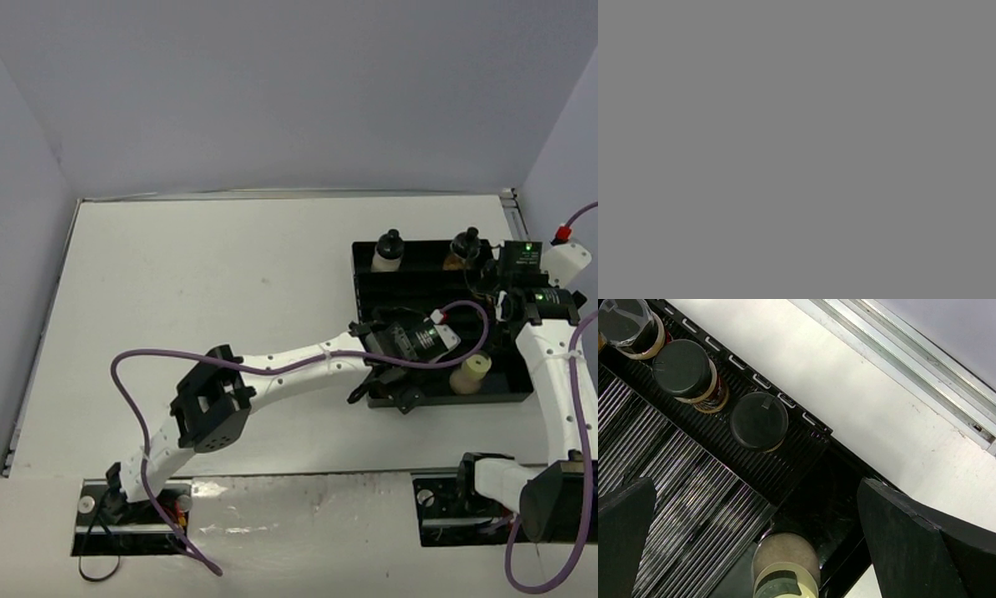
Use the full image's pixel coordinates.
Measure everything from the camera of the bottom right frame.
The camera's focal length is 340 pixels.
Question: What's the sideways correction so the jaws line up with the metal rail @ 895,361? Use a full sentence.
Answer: The off-center distance of the metal rail @ 895,361 from the gripper centerline is 145 mm to the right.

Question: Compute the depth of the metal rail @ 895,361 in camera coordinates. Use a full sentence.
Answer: The distance from the camera to the metal rail @ 895,361 is 351 mm.

